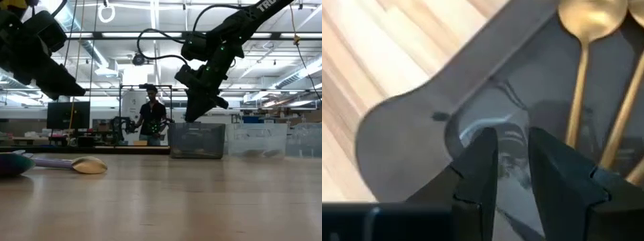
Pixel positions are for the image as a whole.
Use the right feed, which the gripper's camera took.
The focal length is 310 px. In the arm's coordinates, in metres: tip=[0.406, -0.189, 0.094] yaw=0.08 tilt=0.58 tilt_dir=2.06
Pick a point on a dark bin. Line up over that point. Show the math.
Dark bin: at (404, 131)
Spot straight below the gripper: (539, 138)
Error right in the image ≈ -0.093 m
Error up in the image ≈ 0.003 m
Image right, in the arm's axes = (cos(yaw), sin(yaw)) = (cos(0.08), sin(0.08)) = (0.997, 0.080)
Image up, in the arm's axes = (-sin(yaw), cos(yaw)) = (-0.080, 0.997)
Move = error right · image right + error up · image up = -0.093 · (0.997, 0.080) + 0.003 · (-0.080, 0.997) = (-0.093, -0.004) m
Goal = tip + move = (0.406, -0.189) + (-0.093, -0.004) = (0.313, -0.193) m
Distance to move = √((-0.093)² + (-0.004)²) = 0.093 m
Lined up already (within 0.02 m)? 0.093 ≥ 0.02, so no
